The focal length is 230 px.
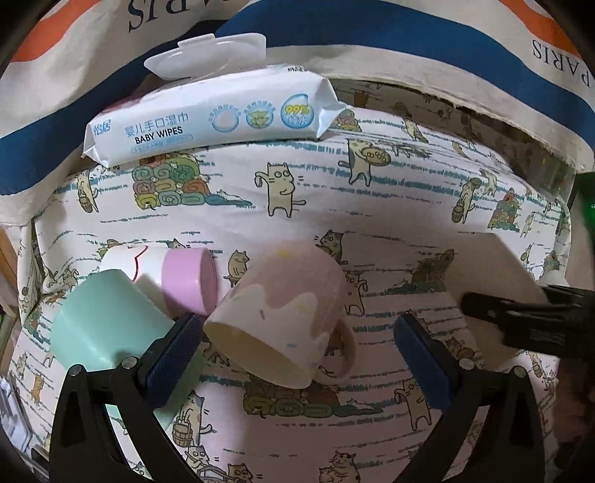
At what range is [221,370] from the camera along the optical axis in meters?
0.166

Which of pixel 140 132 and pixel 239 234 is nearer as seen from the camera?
pixel 140 132

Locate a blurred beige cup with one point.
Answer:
(495, 260)

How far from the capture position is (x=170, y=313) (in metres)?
0.171

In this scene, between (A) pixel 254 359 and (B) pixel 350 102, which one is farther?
(B) pixel 350 102

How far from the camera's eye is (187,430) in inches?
4.66

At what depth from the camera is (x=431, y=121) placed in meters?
0.275

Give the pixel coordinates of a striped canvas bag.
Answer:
(428, 41)

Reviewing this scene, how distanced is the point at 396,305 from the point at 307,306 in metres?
0.143

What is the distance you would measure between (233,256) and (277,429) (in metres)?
0.165

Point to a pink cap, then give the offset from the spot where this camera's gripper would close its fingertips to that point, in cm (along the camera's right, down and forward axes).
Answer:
(186,281), offset (-8.9, -0.8, 3.9)

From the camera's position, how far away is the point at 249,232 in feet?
0.680

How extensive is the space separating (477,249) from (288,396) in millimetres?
291

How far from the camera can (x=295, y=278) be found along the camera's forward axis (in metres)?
0.146

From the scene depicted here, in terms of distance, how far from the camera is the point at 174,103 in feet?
0.382

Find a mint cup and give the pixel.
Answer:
(104,327)

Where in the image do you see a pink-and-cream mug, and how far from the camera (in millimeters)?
(283, 316), 124 millimeters

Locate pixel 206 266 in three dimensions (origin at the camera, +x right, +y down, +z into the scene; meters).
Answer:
(-0.081, 0.016, 0.194)

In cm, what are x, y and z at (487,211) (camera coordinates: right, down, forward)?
(23.3, -4.5, 20.3)

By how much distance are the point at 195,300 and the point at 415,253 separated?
228 millimetres

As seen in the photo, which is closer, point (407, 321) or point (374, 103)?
point (407, 321)

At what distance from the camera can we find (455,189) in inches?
7.31
